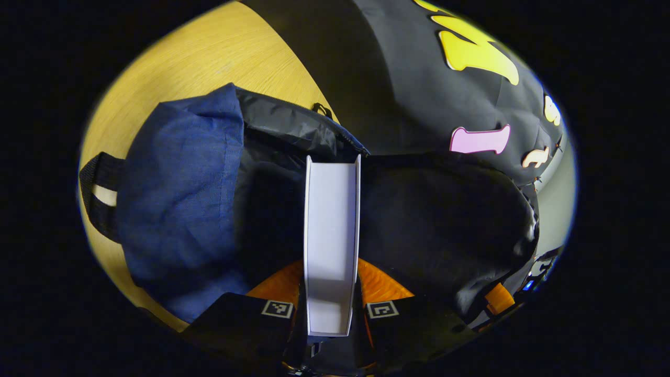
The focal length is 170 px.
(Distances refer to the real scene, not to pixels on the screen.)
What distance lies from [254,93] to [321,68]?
10.81 inches

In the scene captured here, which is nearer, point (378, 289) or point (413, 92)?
point (378, 289)

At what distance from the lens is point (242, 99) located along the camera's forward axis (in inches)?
4.51

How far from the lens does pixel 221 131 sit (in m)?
0.100

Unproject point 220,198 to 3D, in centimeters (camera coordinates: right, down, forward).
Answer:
(-9.1, 0.7, 10.9)

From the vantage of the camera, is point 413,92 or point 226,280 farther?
point 413,92

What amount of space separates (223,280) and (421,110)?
513 millimetres

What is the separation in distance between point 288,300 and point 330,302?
44 mm

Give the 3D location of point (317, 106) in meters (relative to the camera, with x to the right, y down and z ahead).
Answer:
(-0.038, -0.217, 0.334)

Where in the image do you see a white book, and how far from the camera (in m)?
[332,241], 0.107 m

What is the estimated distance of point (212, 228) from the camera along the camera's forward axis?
0.101 m

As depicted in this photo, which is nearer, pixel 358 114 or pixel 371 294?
pixel 371 294

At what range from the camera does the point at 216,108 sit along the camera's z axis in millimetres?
91

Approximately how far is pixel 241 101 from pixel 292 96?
0.569 feet

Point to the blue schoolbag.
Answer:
[181, 204]

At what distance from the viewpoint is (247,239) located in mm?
132

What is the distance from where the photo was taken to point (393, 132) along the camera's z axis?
1.509ft

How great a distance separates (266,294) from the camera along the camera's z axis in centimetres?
7.6

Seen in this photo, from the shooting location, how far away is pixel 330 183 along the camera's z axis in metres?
0.115
